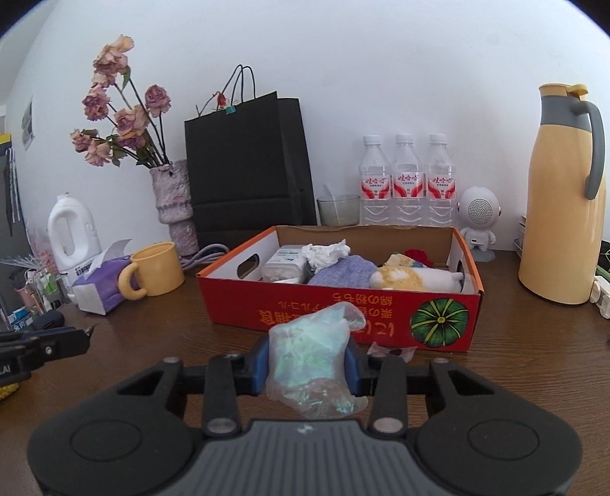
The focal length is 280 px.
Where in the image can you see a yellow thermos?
(564,198)

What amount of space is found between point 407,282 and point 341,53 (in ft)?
1.61

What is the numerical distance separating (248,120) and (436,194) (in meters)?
0.38

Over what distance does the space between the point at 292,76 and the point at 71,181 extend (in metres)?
1.21

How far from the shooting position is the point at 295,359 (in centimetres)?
12.1

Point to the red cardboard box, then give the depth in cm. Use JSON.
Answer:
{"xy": [236, 305], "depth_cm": 33.9}

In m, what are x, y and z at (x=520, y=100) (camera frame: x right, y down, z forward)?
(0.421, -0.345, 0.355)

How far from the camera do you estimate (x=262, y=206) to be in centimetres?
53.7

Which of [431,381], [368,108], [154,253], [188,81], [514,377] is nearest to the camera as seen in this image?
[431,381]

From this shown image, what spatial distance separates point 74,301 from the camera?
0.47 metres

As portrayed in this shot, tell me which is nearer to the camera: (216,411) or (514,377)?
(216,411)

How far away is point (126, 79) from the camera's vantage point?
0.37 m

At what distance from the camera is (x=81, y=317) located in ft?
1.41

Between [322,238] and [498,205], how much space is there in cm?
34.0

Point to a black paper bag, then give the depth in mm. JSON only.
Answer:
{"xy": [248, 164], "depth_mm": 513}

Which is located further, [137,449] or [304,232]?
[304,232]

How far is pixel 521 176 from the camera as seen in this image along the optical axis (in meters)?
0.42

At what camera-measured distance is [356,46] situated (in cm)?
43.2

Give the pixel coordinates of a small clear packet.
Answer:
(393, 349)

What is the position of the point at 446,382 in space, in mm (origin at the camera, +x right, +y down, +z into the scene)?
(41, 32, 73)

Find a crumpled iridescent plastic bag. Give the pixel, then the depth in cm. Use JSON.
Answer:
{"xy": [311, 355], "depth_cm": 12.1}

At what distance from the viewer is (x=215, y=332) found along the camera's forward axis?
35.4 cm
